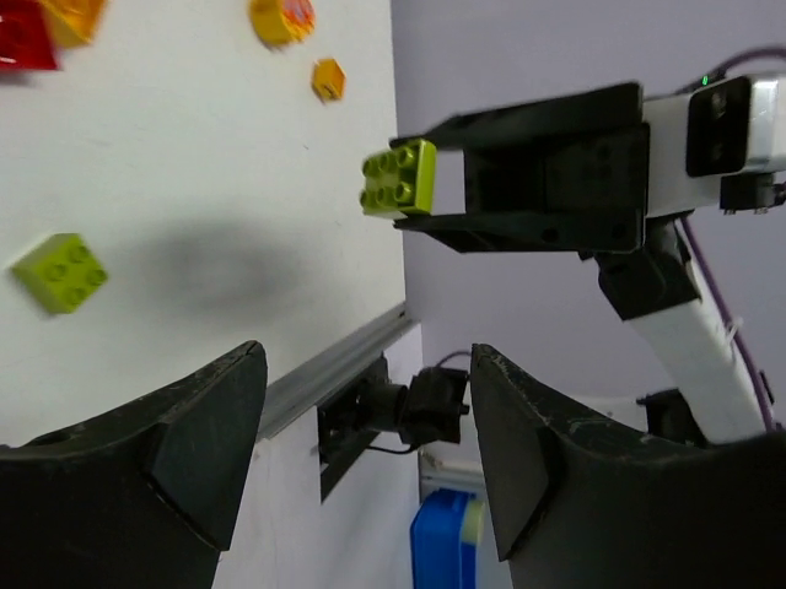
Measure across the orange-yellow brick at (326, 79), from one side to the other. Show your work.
Actual span: about 3.7 cm
Edges: (312, 79), (344, 79)
Span in pixels = 344 - 312 = 32 px
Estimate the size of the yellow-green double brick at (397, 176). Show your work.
Actual span: about 3.2 cm
Edges: (395, 216), (400, 146)
Span in pixels = sqrt((400 - 395)^2 + (216 - 146)^2) = 70 px
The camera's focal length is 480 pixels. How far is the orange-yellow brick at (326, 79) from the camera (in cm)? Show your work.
Distance from the camera = focal length * actual span / span in pixels = 480 * 3.7 / 32 = 55.5 cm
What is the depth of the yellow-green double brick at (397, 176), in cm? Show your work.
Distance from the camera = focal length * actual span / span in pixels = 480 * 3.2 / 70 = 21.9 cm
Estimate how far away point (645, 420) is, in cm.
49.9
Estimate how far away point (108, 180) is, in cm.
29.4
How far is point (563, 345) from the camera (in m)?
0.81
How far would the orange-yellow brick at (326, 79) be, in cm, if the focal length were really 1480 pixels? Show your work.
Distance from the camera = focal length * actual span / span in pixels = 1480 * 3.7 / 32 = 171.1 cm
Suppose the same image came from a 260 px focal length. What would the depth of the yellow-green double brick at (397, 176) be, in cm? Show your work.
Distance from the camera = focal length * actual span / span in pixels = 260 * 3.2 / 70 = 11.9 cm
